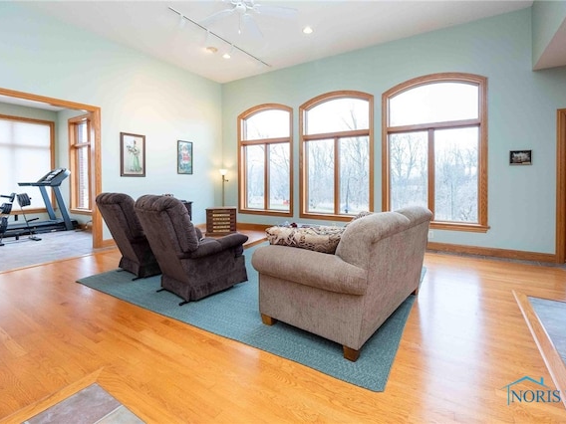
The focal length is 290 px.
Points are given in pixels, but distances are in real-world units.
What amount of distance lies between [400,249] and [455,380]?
0.89 m

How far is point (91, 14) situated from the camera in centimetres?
454

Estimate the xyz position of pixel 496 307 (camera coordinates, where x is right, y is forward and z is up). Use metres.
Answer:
(2.03, 2.70, -0.90)

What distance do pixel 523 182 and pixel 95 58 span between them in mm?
7238

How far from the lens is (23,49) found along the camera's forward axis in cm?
438

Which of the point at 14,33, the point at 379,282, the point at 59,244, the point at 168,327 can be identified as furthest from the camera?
the point at 59,244

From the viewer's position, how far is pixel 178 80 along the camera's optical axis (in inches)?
257

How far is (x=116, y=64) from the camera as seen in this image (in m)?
5.44

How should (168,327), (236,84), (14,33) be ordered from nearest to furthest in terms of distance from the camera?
(168,327) → (14,33) → (236,84)

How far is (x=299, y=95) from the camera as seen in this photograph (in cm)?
636

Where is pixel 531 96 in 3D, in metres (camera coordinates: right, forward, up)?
(3.64, 4.13, 1.69)

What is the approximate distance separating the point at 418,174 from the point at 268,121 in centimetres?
364

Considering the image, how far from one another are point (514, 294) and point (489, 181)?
85.3 inches

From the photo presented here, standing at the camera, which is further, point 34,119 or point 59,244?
point 34,119

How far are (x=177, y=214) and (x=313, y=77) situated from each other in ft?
15.7

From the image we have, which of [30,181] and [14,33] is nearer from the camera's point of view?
[14,33]

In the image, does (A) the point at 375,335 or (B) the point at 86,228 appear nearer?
(A) the point at 375,335

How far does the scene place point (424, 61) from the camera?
4.92 m

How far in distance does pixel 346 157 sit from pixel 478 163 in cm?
231

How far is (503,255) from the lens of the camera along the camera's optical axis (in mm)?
4416

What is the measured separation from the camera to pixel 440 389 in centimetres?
164

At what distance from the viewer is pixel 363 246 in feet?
5.80

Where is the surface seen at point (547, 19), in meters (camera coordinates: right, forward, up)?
(3.16, 3.37, 2.30)
